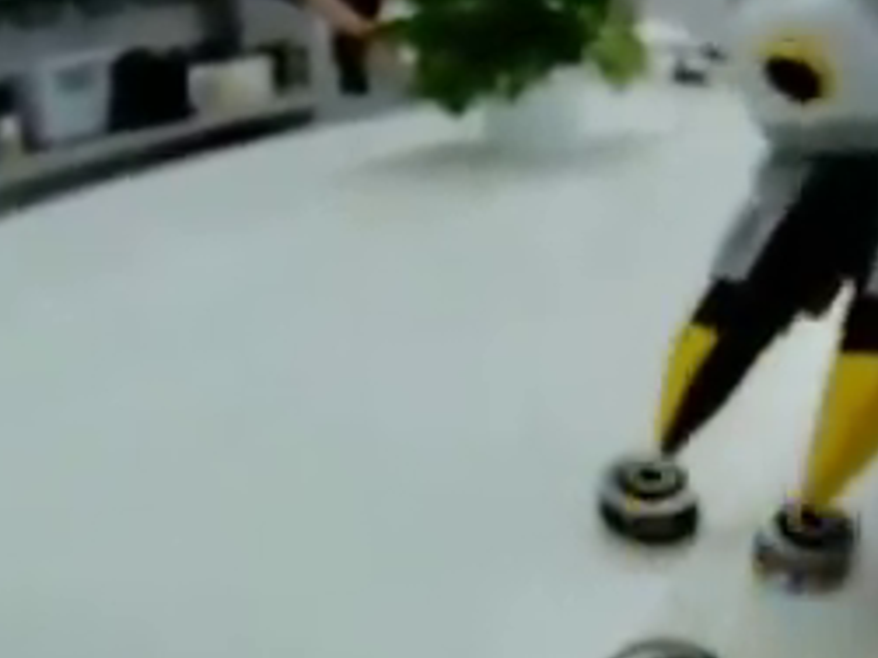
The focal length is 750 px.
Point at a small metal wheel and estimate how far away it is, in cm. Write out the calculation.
Location: (648, 505)
Edges: (599, 500), (694, 500)
Size in pixels = 694 - 599 = 95 px
Physical size: about 3.8 cm
Distance from the camera = focal length * physical size / size in pixels = 750 * 3.8 / 95 = 30.0 cm
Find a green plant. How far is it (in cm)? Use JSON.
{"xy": [501, 22], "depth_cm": 86.7}
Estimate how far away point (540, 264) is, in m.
0.589
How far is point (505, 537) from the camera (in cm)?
29.5
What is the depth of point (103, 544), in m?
0.289
